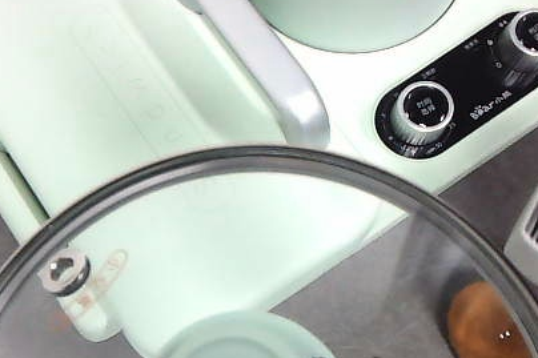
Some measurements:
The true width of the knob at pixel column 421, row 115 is 1.3 in.
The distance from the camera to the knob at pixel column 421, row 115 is 13.9 in.
